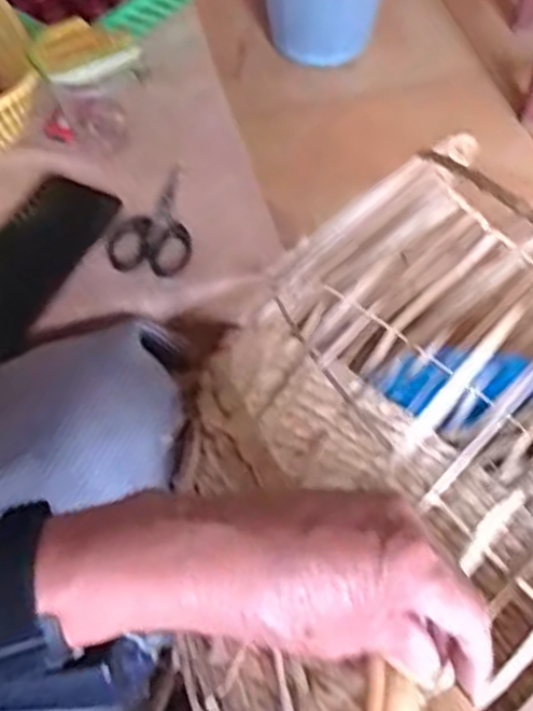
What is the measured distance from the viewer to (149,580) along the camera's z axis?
340 millimetres

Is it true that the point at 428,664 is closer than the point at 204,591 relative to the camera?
No

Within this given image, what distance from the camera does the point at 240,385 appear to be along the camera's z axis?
1.783 ft

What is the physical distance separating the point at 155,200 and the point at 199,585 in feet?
1.289

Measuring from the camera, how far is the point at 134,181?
663mm

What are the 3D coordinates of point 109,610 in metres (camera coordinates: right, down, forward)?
(-0.063, 0.102, 0.340)

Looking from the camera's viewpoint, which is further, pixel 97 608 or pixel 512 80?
pixel 512 80

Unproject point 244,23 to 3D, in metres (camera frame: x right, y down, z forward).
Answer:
(-0.039, -0.605, 1.383)

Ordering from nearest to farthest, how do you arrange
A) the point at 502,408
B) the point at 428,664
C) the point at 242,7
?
the point at 428,664
the point at 502,408
the point at 242,7

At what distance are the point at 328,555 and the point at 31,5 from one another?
1.985 feet

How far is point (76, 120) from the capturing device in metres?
0.663

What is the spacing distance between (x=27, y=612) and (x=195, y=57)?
55.3 cm

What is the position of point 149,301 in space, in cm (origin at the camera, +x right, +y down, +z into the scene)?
(-9.0, -4.3, 61.2)

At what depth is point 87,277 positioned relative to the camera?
0.614 metres

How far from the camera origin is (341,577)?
13.64 inches

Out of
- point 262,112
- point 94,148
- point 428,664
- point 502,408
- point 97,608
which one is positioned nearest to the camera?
point 97,608

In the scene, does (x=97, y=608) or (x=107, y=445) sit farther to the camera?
(x=107, y=445)

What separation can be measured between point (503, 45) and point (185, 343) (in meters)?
1.038

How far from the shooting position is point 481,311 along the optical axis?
0.866 metres

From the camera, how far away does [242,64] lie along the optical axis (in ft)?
4.339

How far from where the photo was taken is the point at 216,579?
1.125ft

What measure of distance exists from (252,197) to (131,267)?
5.00 inches

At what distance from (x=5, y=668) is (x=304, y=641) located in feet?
0.399
